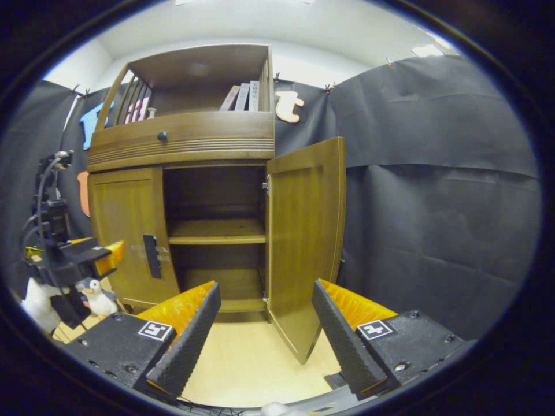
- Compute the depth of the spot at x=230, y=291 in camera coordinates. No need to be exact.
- I'd say 63 cm.
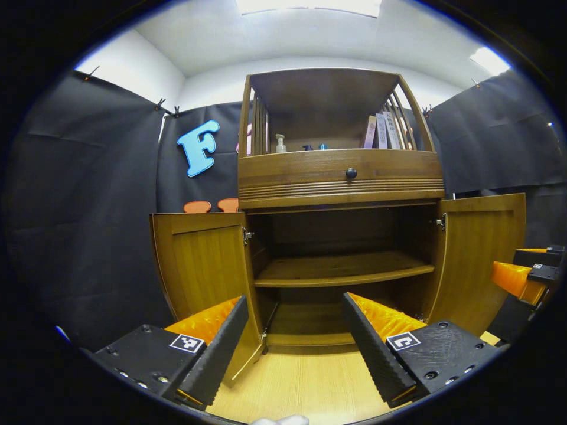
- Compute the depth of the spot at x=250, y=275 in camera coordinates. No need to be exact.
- I'd say 45 cm.
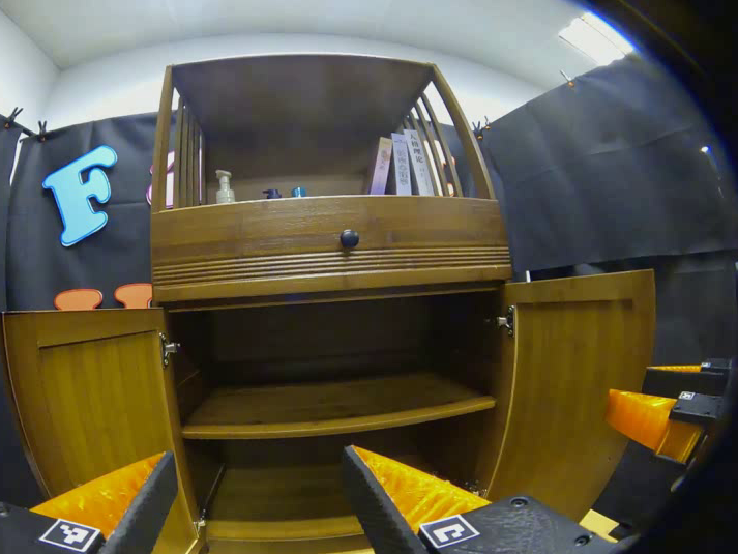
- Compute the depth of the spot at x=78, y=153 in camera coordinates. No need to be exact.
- I'd say 65 cm.
